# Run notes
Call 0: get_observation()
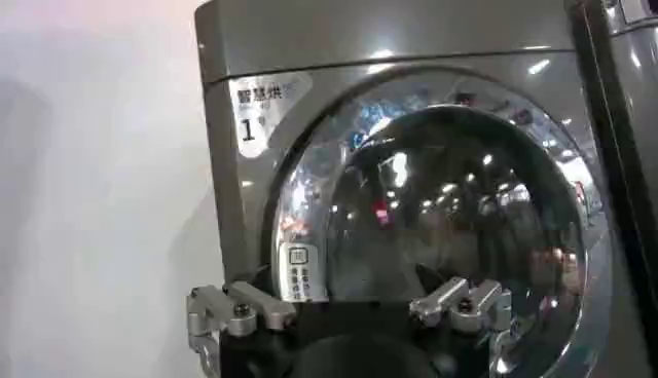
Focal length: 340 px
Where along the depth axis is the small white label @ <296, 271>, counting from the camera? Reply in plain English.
Close to 494 mm.

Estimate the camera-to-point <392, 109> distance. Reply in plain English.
Maybe 551 mm.

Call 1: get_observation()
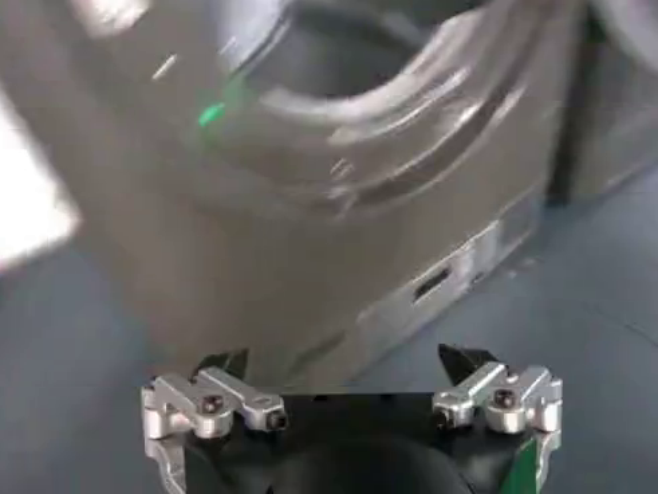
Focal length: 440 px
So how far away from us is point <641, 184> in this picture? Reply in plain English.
Roughly 918 mm.

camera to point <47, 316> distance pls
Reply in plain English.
Estimated at 1027 mm.

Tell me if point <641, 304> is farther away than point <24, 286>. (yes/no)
No

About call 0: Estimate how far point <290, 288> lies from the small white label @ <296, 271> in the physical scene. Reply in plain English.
That's roughly 26 mm.

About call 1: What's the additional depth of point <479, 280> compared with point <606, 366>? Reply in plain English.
135 mm farther.

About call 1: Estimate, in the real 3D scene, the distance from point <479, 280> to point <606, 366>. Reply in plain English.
Somewhere around 224 mm.

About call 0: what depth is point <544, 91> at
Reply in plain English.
Its depth is about 649 mm.

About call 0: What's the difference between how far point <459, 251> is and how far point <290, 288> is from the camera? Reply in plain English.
Point <459, 251> is farther by 91 mm.

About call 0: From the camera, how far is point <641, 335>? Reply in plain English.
610 mm or so.

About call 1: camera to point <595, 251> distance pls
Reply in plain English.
Point <595, 251> sits about 803 mm away.

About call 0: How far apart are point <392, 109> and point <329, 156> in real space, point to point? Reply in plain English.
Close to 131 mm.

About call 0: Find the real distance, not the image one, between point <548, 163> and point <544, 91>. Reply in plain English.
I get 179 mm.

